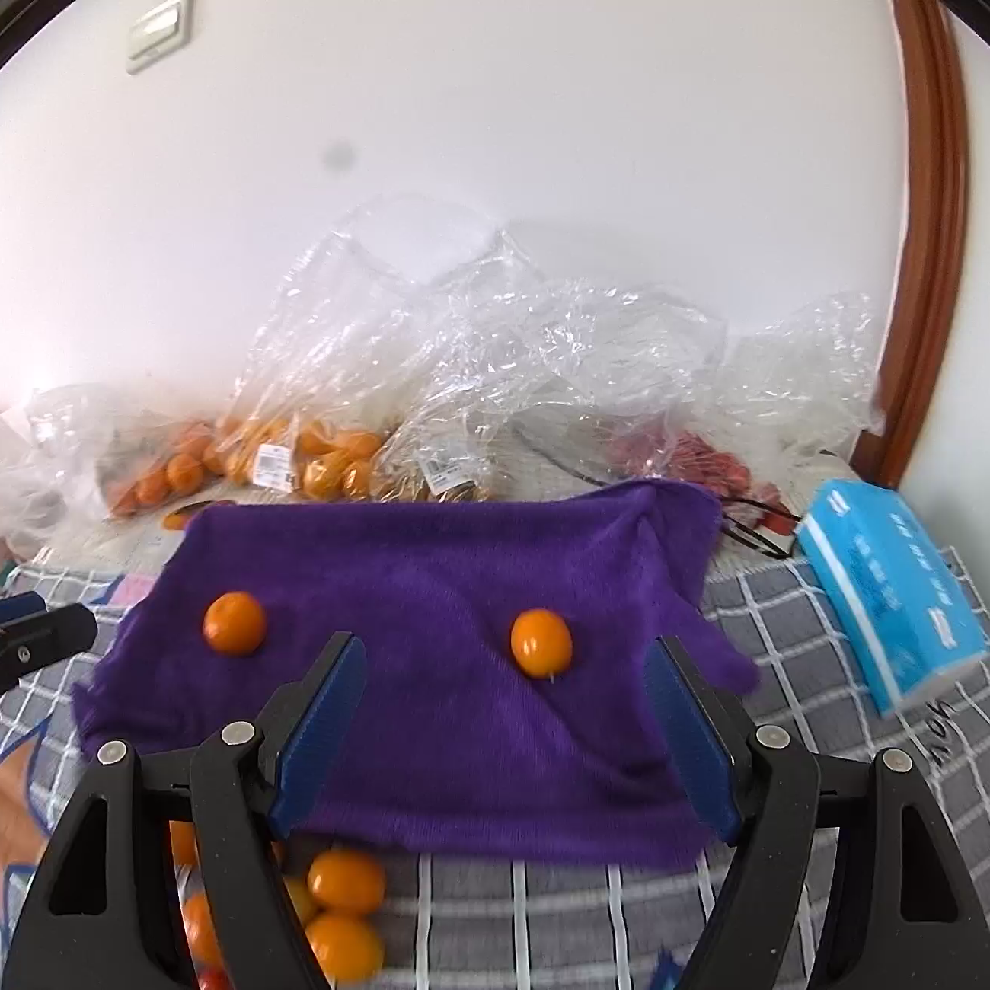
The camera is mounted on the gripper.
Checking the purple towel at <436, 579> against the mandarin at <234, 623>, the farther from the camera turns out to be the purple towel.
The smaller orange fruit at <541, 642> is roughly 33 millimetres across.
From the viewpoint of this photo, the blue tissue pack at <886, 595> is 204 millimetres away.
